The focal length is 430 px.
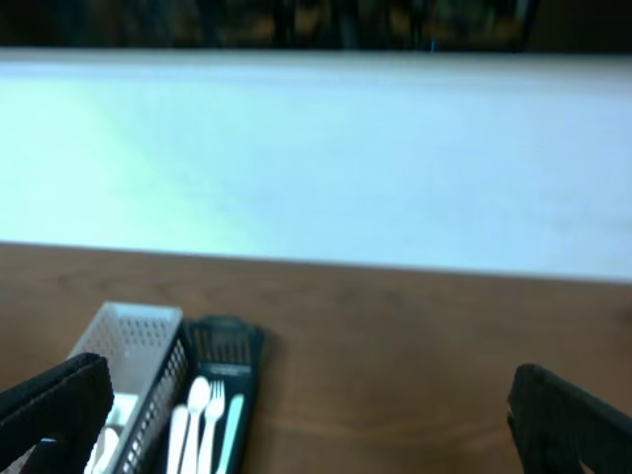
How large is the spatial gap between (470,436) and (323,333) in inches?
10.21

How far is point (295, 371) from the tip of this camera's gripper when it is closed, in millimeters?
578

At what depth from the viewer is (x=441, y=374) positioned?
64.6 centimetres

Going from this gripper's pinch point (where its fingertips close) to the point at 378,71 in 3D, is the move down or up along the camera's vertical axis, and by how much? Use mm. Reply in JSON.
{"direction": "up", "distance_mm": 272}

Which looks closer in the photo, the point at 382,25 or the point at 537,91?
the point at 537,91

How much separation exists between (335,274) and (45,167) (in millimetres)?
566

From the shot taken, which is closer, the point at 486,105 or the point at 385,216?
the point at 486,105

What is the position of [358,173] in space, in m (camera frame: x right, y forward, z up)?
(0.071, 0.715, 0.106)

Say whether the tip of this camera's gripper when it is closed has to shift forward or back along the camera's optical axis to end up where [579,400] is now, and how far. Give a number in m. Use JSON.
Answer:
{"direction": "back", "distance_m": 0.021}

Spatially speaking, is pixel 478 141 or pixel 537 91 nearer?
pixel 537 91

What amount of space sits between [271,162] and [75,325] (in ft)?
1.418

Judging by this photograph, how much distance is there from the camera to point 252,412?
59.3 centimetres

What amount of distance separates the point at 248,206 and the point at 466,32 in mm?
451

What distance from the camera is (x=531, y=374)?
8.7 cm

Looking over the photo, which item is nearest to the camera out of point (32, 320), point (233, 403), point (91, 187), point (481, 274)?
point (233, 403)

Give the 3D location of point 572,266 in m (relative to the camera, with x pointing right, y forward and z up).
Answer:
(0.477, 0.801, -0.055)

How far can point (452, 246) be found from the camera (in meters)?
0.794

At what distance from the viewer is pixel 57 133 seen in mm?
712

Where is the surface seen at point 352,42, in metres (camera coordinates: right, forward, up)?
(0.057, 0.670, 0.305)

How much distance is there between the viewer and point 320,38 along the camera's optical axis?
669 millimetres

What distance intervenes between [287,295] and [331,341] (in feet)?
0.420

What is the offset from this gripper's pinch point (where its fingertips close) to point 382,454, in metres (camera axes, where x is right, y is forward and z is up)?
(0.087, 0.454, -0.245)

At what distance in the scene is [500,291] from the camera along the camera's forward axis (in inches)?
31.13

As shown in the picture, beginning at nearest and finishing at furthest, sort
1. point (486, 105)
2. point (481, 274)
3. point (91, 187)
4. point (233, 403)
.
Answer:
point (233, 403) < point (486, 105) < point (91, 187) < point (481, 274)

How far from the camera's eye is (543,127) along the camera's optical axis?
644 mm

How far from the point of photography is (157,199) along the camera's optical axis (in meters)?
0.779

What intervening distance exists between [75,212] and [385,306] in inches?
24.25
